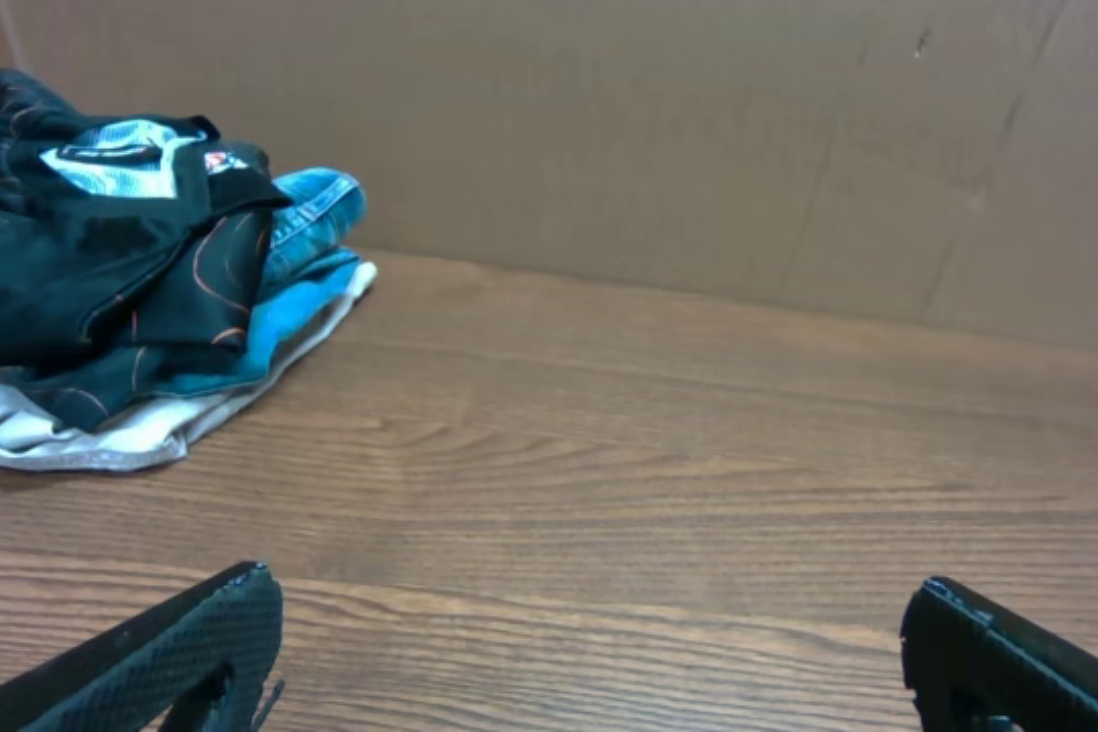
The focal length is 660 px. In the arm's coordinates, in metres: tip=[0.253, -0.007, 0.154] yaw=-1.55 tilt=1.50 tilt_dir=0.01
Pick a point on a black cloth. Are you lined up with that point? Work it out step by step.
Black cloth: at (100, 283)
Where the gripper would land if it went straight down: below the image
Gap right in the image ≈ -0.227 m
Gap up in the image ≈ 0.225 m
Image right, in the arm's axes = (cos(yaw), sin(yaw)) = (cos(-1.55), sin(-1.55)) = (0.021, -1.000)
Image up, in the arm's axes = (-sin(yaw), cos(yaw)) = (1.000, 0.021)
Move = gap right × image right + gap up × image up = -0.227 × (0.021, -1.000) + 0.225 × (1.000, 0.021) = (0.220, 0.232) m
Target = tip + move = (0.253, -0.007) + (0.220, 0.232) = (0.473, 0.225) m
Distance to move = √(0.220² + 0.232²) = 0.320 m
Lined up (within 0.02 m)? 0.320 ≥ 0.02, so no
